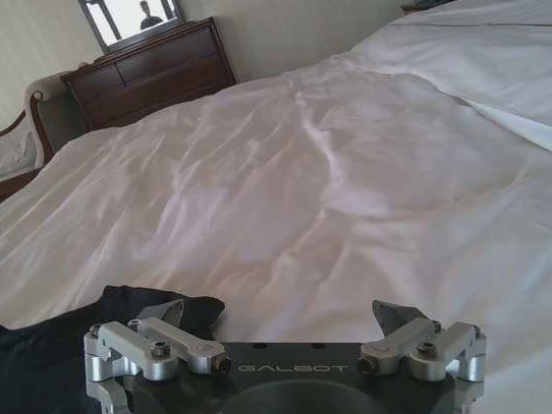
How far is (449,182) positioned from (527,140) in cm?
13.1

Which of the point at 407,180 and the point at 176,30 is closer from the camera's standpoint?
the point at 407,180

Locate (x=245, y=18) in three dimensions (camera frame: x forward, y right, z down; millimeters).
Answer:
(3156, -238, -1480)

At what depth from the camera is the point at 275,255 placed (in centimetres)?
46.6

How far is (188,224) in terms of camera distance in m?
0.573

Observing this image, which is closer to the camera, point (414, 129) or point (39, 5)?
point (414, 129)

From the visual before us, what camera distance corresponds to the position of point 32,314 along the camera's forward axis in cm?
50.9

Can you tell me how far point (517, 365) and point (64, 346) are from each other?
0.411 metres

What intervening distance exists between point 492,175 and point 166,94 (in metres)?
2.755

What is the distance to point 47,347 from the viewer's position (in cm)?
41.3

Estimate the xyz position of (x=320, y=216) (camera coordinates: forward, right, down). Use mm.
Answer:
(504, 55, 12)

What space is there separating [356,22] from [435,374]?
351.4 cm

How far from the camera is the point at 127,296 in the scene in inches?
17.69

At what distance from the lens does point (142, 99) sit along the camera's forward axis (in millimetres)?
2876

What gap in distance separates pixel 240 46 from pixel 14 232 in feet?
9.244

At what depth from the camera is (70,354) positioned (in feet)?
1.301

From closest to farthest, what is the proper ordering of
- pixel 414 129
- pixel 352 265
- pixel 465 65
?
pixel 352 265 → pixel 414 129 → pixel 465 65

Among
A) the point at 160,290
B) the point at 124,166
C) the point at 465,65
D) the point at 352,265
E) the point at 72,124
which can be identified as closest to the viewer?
the point at 352,265

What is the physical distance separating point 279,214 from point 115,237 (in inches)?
10.62

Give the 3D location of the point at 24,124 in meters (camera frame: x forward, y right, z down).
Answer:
(3.208, -2.069, -0.681)

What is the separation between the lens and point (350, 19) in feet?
10.572

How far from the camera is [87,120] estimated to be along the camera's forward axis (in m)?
2.916

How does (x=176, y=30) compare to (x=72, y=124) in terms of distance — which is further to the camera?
(x=72, y=124)
